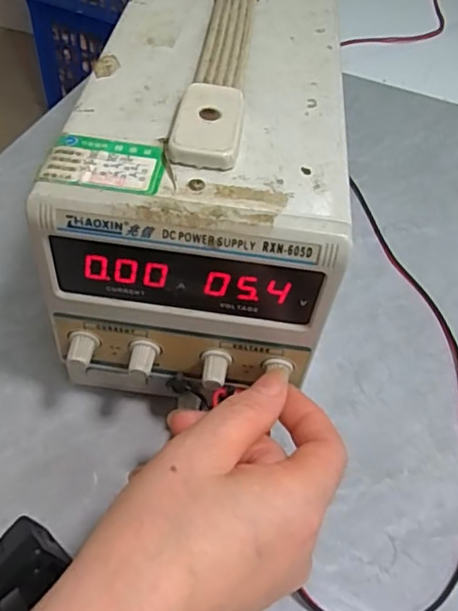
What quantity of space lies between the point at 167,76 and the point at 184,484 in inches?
7.23

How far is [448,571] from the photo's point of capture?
297mm

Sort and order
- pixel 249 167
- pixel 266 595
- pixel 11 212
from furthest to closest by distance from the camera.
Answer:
1. pixel 11 212
2. pixel 249 167
3. pixel 266 595

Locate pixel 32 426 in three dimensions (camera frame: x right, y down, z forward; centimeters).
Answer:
(-10.6, 6.4, 32.0)

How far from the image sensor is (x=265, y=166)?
0.770ft

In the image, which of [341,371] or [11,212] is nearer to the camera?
[341,371]

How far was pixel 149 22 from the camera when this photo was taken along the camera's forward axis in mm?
299

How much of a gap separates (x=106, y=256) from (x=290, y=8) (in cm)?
20.0

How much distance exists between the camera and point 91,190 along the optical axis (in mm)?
217

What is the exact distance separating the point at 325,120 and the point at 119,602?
0.206 metres

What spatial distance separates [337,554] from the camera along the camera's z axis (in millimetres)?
297

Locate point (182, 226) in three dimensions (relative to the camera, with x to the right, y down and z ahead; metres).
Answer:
(-0.018, -0.031, 0.216)

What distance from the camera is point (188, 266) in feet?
0.764

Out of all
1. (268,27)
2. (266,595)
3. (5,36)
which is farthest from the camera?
(5,36)

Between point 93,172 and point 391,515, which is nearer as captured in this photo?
point 93,172

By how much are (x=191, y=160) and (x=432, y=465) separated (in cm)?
22.0

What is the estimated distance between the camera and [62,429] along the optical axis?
32.0cm

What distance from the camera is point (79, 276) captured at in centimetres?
24.6

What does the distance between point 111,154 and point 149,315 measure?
0.074m

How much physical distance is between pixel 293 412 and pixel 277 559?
74mm

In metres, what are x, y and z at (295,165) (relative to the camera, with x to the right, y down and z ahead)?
(0.028, -0.060, 0.236)

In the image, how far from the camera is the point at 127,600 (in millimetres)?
186

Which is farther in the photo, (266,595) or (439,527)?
(439,527)
